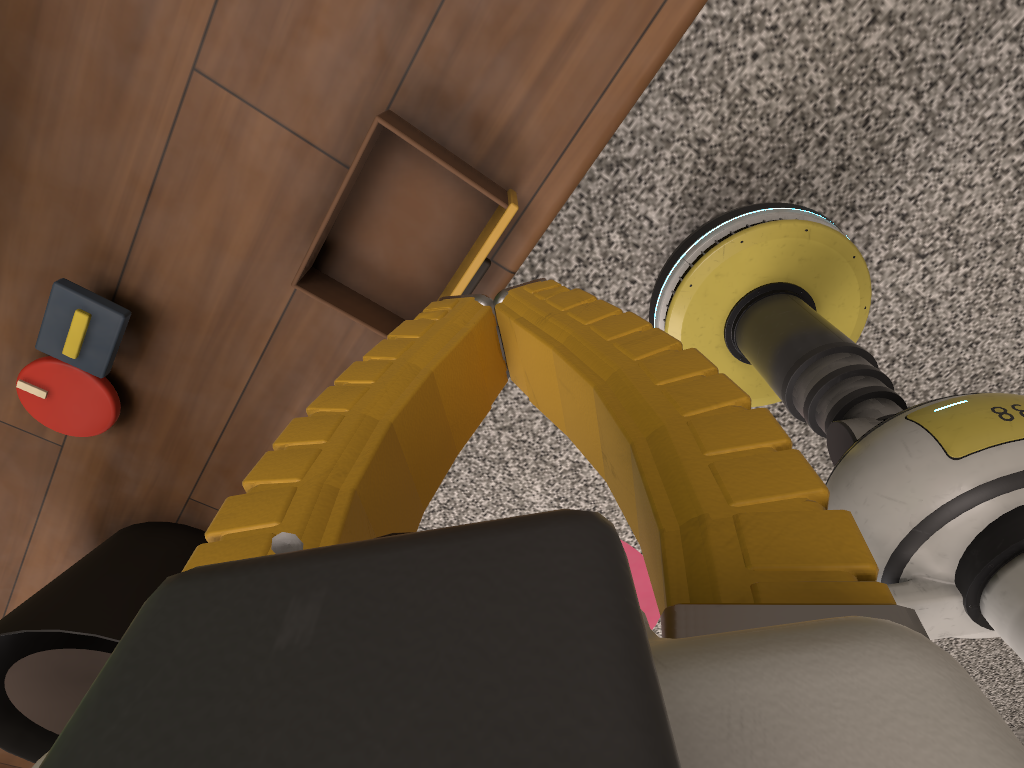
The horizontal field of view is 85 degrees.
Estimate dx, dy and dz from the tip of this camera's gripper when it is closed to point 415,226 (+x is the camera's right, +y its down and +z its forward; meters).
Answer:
(-0.084, -0.127, 0.337)

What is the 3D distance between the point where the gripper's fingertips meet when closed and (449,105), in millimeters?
366

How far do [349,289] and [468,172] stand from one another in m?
0.16

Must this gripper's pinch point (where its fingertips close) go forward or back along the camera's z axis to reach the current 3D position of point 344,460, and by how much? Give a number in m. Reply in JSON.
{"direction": "back", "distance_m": 0.066}

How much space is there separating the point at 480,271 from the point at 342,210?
13.6 cm

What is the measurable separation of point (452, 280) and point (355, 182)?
0.12 meters

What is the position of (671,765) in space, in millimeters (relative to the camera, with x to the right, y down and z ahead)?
(7, 16, 23)

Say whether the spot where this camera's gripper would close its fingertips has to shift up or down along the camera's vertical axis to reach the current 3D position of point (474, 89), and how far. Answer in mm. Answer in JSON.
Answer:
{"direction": "up", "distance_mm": 225}

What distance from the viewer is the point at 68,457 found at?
0.63m

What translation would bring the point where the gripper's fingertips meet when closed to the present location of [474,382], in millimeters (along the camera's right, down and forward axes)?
(-7, 15, -21)

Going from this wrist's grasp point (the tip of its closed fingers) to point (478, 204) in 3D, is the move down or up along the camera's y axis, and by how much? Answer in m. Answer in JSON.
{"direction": "up", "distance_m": 0.144}

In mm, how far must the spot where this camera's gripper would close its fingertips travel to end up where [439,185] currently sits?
361

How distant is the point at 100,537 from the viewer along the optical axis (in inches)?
27.39

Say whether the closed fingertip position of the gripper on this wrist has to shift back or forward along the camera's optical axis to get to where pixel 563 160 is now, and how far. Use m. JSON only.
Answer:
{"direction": "forward", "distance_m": 0.317}

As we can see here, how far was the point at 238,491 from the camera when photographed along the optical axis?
0.66m

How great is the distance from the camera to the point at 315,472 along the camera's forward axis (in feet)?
0.33

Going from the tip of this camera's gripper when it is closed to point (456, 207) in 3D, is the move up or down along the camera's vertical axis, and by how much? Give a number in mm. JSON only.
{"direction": "up", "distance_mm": 142}

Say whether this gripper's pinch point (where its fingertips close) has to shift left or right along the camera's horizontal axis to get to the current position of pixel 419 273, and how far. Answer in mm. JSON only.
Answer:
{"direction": "left", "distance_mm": 84}

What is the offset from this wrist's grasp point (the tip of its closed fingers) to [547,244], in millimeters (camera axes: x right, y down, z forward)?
(92, -333, 1227)

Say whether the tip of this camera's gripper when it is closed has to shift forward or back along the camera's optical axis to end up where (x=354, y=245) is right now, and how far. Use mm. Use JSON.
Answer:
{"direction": "forward", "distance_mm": 344}
